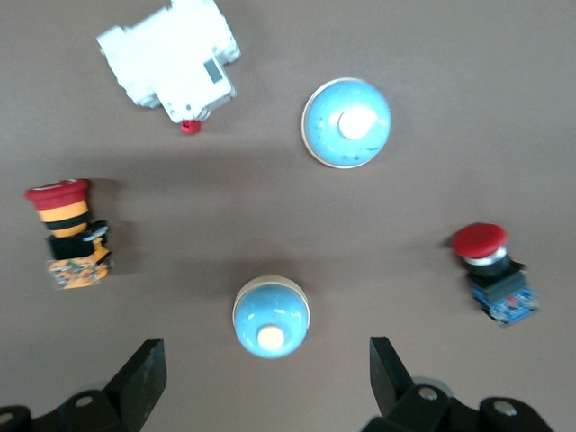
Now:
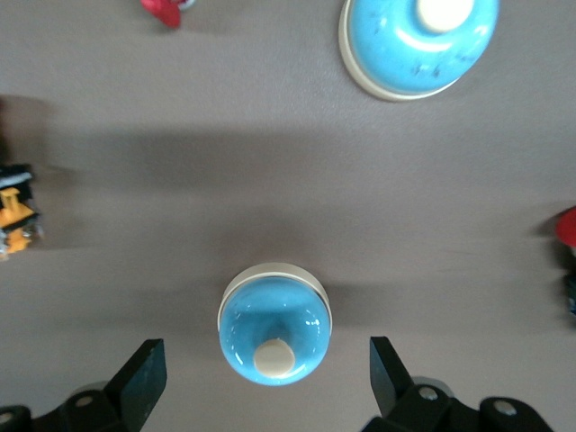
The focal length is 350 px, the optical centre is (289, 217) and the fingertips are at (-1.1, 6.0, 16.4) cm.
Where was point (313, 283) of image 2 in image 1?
[295, 288]
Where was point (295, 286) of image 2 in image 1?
[283, 290]
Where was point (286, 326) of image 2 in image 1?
[278, 317]
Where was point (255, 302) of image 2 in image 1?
[257, 302]
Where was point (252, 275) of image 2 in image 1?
[254, 285]
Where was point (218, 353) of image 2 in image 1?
[233, 336]
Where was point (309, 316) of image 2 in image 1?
[293, 310]
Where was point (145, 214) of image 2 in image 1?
[181, 248]
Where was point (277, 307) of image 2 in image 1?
[272, 304]
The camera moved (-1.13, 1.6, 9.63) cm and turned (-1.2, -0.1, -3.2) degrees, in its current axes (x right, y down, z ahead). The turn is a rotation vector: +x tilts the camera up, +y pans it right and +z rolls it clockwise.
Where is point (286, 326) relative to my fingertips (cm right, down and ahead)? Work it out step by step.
Match in image 1: (278, 317)
Lens distortion: small
Without the rotation = (278, 317) rotated by (1.2, 0.1, 3.2) degrees = (273, 308)
Parallax in y = 308 - 326 = -18 px
Pixels from centre = 308 - 217 = 91 px
Depth = (focal length × move down - pixels from centre × move ahead) / parallax = (350 × 1.6 - 91 × 9.63) / (-18) = (560 - 876.33) / (-18) = -316.33 / (-18) = 17.6 cm
Right of the camera = (x - centre x) × depth / focal length = (286 - 289) × 17.6 / 350 = -0.2 cm
Down from the camera = (y - centre y) × depth / focal length = (326 - 217) × 17.6 / 350 = 5.5 cm
Offset = (right, down, depth) - fingertips = (-0.2, 5.5, 17.6) - (-1.1, 6.0, 16.4) = (0.9, -0.5, 1.2) cm
Is that point where the fingertips would close? maybe
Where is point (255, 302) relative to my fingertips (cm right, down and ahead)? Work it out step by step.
Match in image 1: (257, 302)
Lens distortion: small
Without the rotation = (257, 302) rotated by (1.2, 0.1, 3.2) degrees = (253, 292)
Parallax in y = 292 - 302 = -10 px
Pixels from centre = 292 - 217 = 75 px
Depth = (focal length × move down - pixels from centre × move ahead) / parallax = (350 × 1.6 - 75 × 9.63) / (-10) = (560 - 722.25) / (-10) = -162.25 / (-10) = 16.2 cm
Right of the camera = (x - centre x) × depth / focal length = (255 - 289) × 16.2 / 350 = -1.6 cm
Down from the camera = (y - centre y) × depth / focal length = (302 - 217) × 16.2 / 350 = 3.9 cm
Offset = (right, down, depth) - fingertips = (-1.6, 3.9, 16.2) - (-1.1, 6.0, 16.4) = (-0.5, -2.1, -0.2) cm
Is that point where the fingertips would close? no
